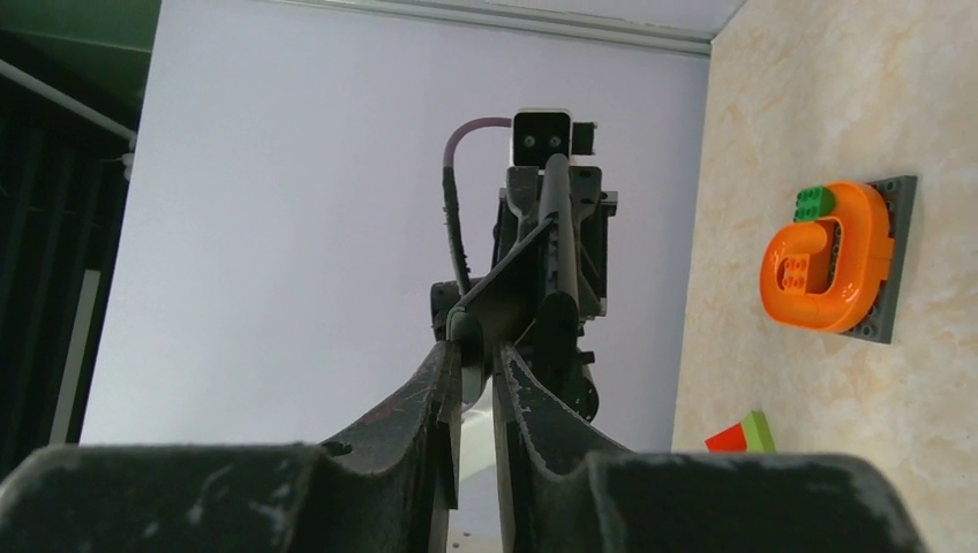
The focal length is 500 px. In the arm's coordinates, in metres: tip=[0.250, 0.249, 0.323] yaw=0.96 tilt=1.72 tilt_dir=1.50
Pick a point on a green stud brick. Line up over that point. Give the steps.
Green stud brick: at (817, 201)
Where the gripper would land: (562, 363)
Error right in the image ~ 0.187 m
Error up in the image ~ 0.261 m
Image right, in the arm's axes = (cos(yaw), sin(yaw)) = (cos(0.96), sin(0.96)) = (0.574, 0.819)
Image up, in the arm's axes = (-sin(yaw), cos(yaw)) = (-0.819, 0.574)
Move = error right * image right + error up * image up = 0.187 * (0.574, 0.819) + 0.261 * (-0.819, 0.574) = (-0.106, 0.303) m
New position = tip + move = (0.250, 0.249) + (-0.106, 0.303) = (0.144, 0.552) m
Length of the move = sqrt((-0.106)**2 + 0.303**2) = 0.321 m
Lined up before the move (within 0.02 m)? 0.321 >= 0.02, so no
